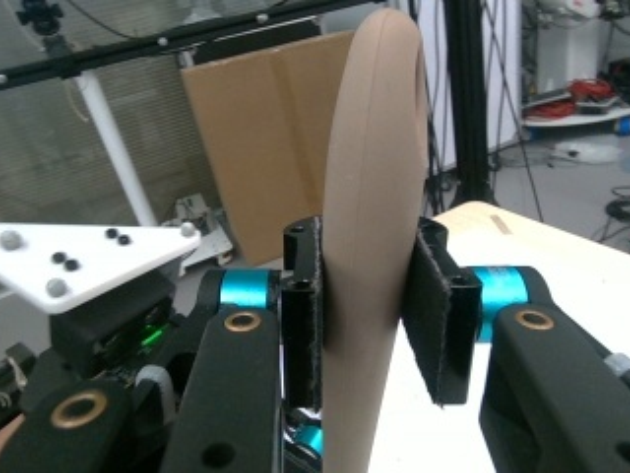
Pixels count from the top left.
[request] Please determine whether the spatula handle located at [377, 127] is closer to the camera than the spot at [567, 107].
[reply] yes
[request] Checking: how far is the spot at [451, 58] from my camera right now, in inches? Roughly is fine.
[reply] About 51 inches from the camera.
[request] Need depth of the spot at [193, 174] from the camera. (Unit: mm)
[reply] It's about 2430 millimetres away.
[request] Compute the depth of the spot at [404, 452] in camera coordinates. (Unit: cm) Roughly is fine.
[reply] About 34 centimetres from the camera.
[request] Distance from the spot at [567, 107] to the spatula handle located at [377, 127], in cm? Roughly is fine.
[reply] The distance is about 301 centimetres.
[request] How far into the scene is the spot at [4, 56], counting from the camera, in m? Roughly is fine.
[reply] Somewhere near 1.87 metres.
